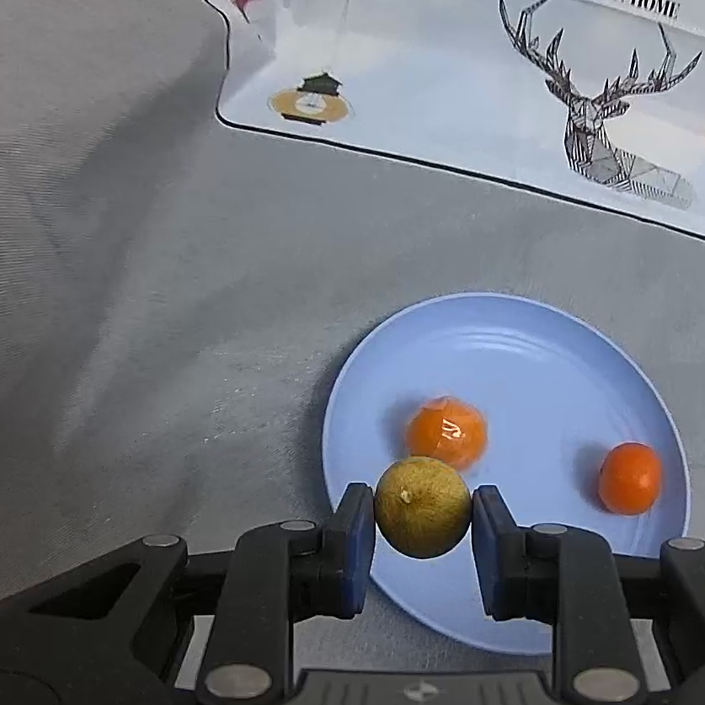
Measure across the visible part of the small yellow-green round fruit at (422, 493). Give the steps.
Physical size ≈ 2.3 cm
Edge pixels: (422, 456), (422, 558)
Apparent size = 558 − 456 = 102 px
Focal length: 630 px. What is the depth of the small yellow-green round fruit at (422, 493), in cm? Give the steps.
Distance = focal length × physical size ÷ apparent size = 630 × 2.3 ÷ 102 = 14.2 cm
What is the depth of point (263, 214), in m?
0.38
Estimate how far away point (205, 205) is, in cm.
36.9
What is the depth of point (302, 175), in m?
0.41
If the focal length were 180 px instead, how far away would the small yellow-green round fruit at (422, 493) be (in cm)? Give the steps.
Distance = focal length × physical size ÷ apparent size = 180 × 2.3 ÷ 102 = 4.1 cm
